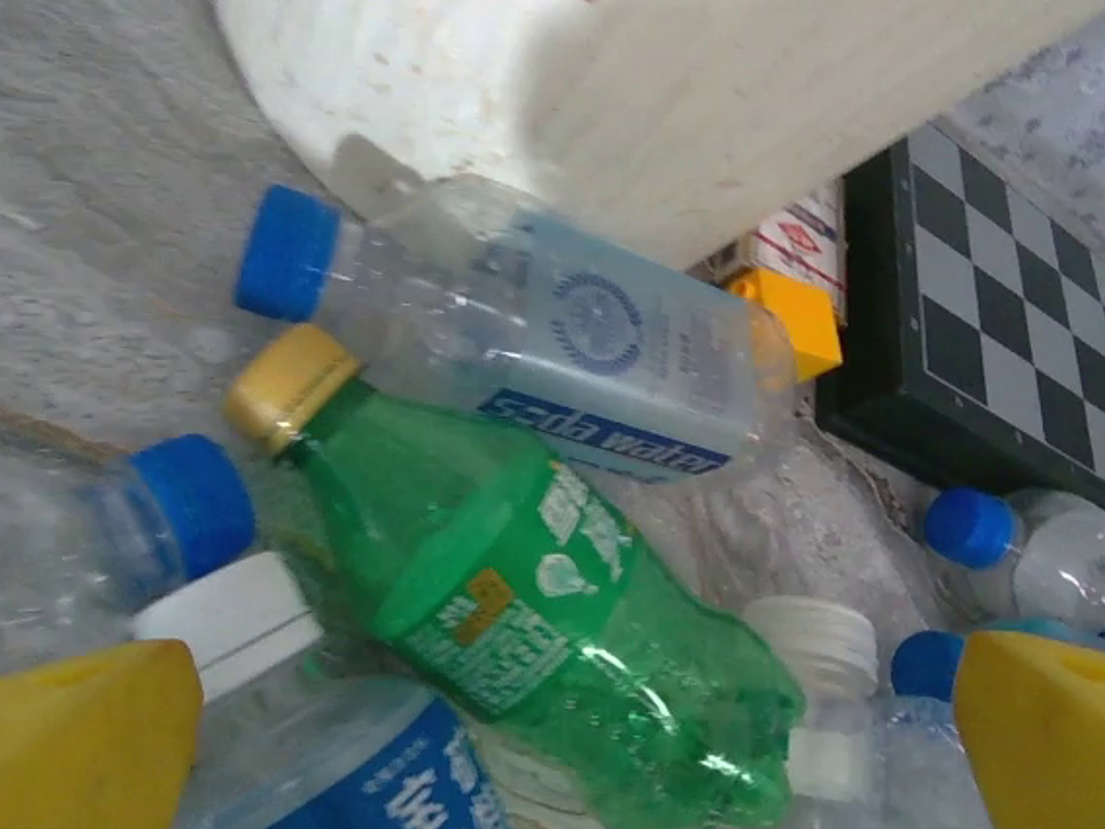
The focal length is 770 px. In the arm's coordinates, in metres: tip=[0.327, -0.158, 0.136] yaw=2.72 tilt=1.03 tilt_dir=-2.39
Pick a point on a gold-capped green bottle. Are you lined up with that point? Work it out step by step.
Gold-capped green bottle: at (553, 643)
Going straight down, the gripper lands at: (384, 709)
Gap right in the picture ~ 0.033 m
Gap up in the picture ~ 0.014 m
Picture right, in the arm's axes = (cos(yaw), sin(yaw)) = (cos(2.72), sin(2.72)) = (-0.912, 0.409)
Picture up, in the arm's axes = (-sin(yaw), cos(yaw)) = (-0.409, -0.912)
Move = gap right * picture right + gap up * picture up = 0.033 * (-0.912, 0.409) + 0.014 * (-0.409, -0.912) = (-0.036, 0.001) m
Target = tip + move = (0.327, -0.158) + (-0.036, 0.001) = (0.291, -0.157) m
Length of the move = sqrt((-0.036)**2 + 0.001**2) = 0.036 m
Lined up (within 0.02 m)? 0.036 >= 0.02, so no
